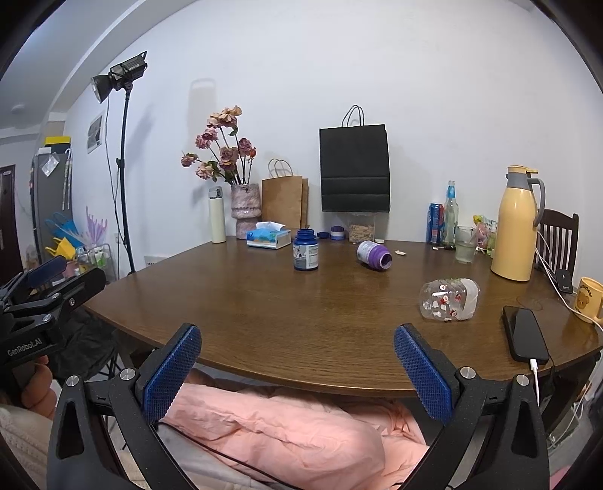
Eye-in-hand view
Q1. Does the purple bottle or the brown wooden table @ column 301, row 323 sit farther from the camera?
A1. The purple bottle.

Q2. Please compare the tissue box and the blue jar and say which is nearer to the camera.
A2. The blue jar.

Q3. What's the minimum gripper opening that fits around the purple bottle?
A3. 6.4 centimeters.

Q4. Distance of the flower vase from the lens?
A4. 93.6 centimeters.

